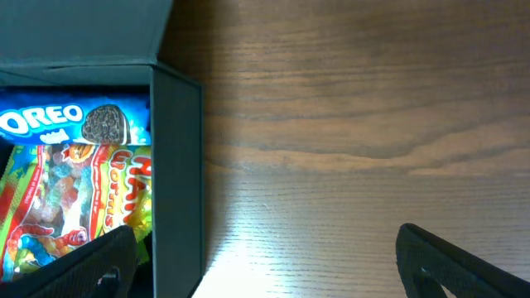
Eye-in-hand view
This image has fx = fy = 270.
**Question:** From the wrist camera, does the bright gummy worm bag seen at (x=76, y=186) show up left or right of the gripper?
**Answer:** Relative to my fingers, the bright gummy worm bag seen at (x=76, y=186) is on my left.

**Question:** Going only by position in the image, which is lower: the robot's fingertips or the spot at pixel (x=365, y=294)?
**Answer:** The spot at pixel (x=365, y=294) is lower in the image.

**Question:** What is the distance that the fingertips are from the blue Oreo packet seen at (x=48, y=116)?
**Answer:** The straight-line distance between the gripper tips and the blue Oreo packet is 21.8 cm.

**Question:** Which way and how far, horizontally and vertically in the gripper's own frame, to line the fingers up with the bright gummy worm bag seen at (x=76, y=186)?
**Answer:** The alignment correction needed for the bright gummy worm bag seen at (x=76, y=186) in the end effector's frame is 16.4 cm to the left and 5.7 cm down.

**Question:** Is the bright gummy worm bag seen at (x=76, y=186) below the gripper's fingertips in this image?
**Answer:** No.

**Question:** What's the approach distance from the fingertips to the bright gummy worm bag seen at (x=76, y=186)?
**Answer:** The forward distance from the fingertips along the approach axis to the bright gummy worm bag seen at (x=76, y=186) is 12.5 cm.

